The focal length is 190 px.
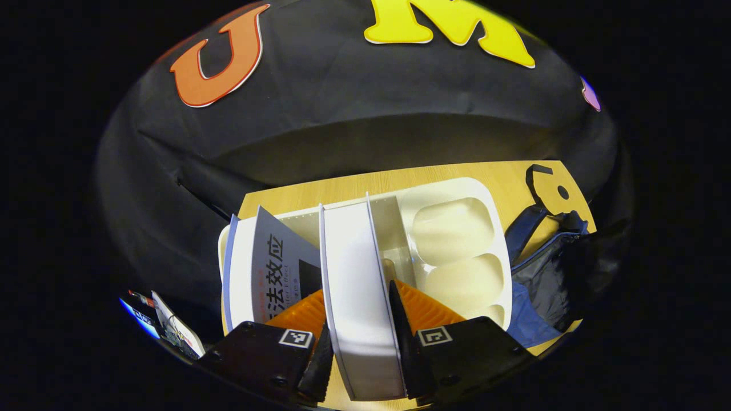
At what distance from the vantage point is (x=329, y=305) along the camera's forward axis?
3.72 inches

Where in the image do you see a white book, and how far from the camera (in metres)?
[357, 268], 0.107 metres

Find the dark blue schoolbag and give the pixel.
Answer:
[548, 274]

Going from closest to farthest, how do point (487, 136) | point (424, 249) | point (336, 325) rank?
point (336, 325) < point (424, 249) < point (487, 136)

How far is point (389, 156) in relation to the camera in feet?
1.299

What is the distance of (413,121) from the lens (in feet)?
1.005

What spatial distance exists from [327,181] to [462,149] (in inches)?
13.83

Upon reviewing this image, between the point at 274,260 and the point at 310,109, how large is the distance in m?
0.308

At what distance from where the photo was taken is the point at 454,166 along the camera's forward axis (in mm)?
405

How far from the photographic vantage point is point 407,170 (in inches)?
16.59

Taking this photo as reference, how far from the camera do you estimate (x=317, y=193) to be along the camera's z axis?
439mm

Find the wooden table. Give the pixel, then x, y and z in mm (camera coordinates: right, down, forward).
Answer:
(496, 173), at (348, -103, 378)

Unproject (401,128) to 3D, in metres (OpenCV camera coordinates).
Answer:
(0.074, -0.181, 0.323)

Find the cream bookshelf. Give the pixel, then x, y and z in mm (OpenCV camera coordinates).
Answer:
[491, 217], at (137, 12, 161)

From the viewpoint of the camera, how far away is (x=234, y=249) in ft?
0.365

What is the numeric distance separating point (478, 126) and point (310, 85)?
349mm

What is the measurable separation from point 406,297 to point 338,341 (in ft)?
0.192

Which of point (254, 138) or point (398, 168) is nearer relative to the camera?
point (254, 138)

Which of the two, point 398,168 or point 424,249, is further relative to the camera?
point 398,168

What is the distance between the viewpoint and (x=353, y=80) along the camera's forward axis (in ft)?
0.780

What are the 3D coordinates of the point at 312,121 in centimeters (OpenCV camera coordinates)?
(-10.5, -19.4, 31.1)
